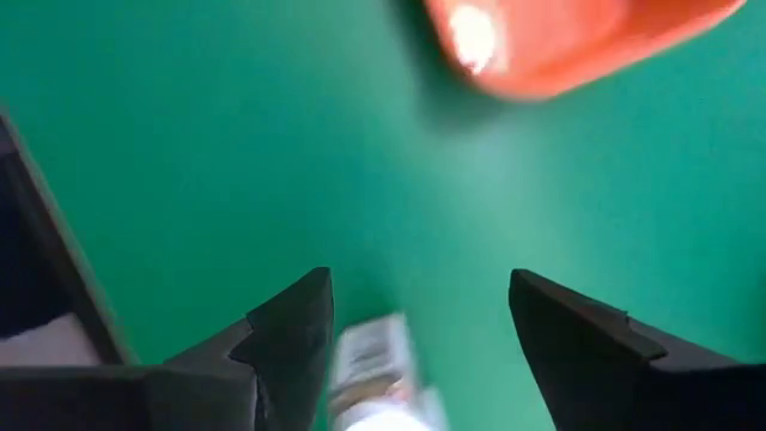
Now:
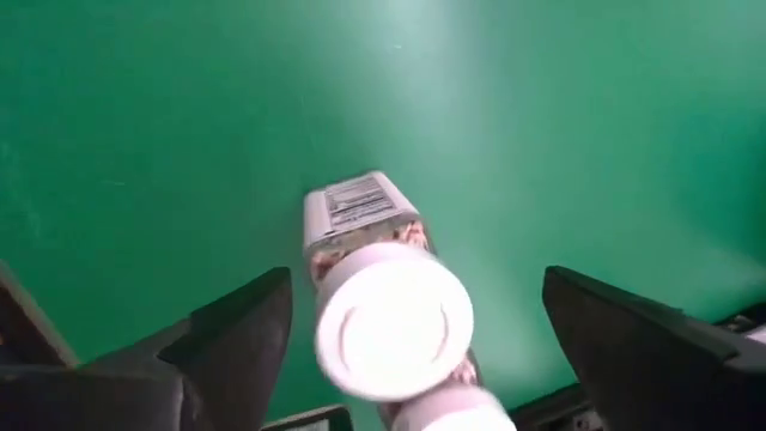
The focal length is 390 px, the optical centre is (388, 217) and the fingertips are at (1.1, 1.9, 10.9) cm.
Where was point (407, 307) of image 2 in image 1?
out of view
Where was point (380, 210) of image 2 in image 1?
[379, 364]
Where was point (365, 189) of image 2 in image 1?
[377, 338]
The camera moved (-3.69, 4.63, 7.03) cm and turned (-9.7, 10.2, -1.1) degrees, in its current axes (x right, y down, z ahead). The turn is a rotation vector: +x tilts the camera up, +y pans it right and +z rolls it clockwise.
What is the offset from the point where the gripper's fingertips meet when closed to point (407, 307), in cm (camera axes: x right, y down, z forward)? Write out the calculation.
Match in image 1: out of view, so can't triangulate
Depth by eye ≈ 11.1 cm
Right of the camera = (x - centre x) × depth / focal length = (407 - 388) × 11.1 / 390 = 0.5 cm
Down from the camera = (y - centre y) × depth / focal length = (307 - 217) × 11.1 / 390 = 2.6 cm
From the fingertips = (right, down, depth) - fingertips = (0.5, 2.6, 11.1) - (1.1, 1.9, 10.9) = (-0.6, 0.7, 0.2) cm
Between the fingers? yes
